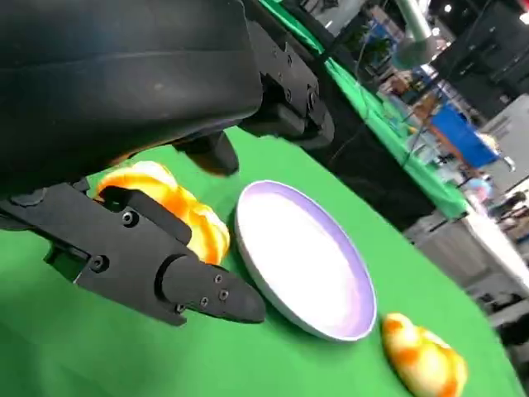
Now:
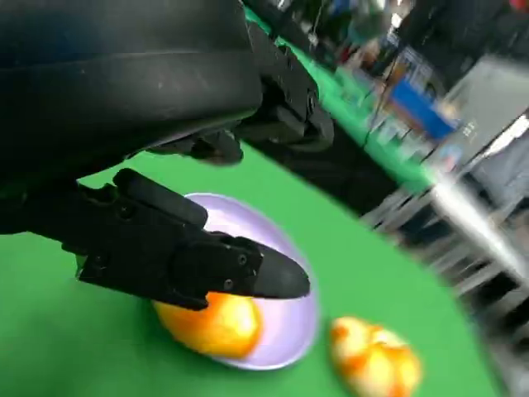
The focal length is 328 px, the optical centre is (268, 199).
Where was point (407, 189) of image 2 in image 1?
[443, 212]
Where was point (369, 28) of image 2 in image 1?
[411, 56]
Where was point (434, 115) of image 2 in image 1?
[477, 142]
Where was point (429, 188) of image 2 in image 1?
[465, 213]
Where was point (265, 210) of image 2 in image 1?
[322, 208]
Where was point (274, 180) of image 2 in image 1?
[326, 184]
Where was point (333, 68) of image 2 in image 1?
[375, 90]
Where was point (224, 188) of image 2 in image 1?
[287, 184]
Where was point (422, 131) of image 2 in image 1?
[461, 158]
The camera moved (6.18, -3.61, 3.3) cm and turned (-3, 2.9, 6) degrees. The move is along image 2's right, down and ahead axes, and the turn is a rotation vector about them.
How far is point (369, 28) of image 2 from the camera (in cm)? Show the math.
In image 1: (411, 56)
Lens distortion: small
Without the rotation = (411, 56) rotated by (3, -2.9, -6) degrees = (378, 25)
Parallax in x = 378 - 369 = 9 px, too small to triangulate
Estimated depth ~ 154.5 cm
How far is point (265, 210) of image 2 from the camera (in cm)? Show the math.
In image 1: (322, 208)
Lens distortion: small
Without the rotation = (322, 208) rotated by (3, -2.9, -6) degrees = (305, 186)
Parallax in x = 305 - 265 = 40 px
Pixels from centre = 305 - 268 = 37 px
Depth = (focal length * move right - pixels from centre * move ahead) / parallax = (328 * 6.18 - 37 * 3.3) / 40 = (2027.04 - 122.1) / 40 = 1904.94 / 40 = 47.6 cm
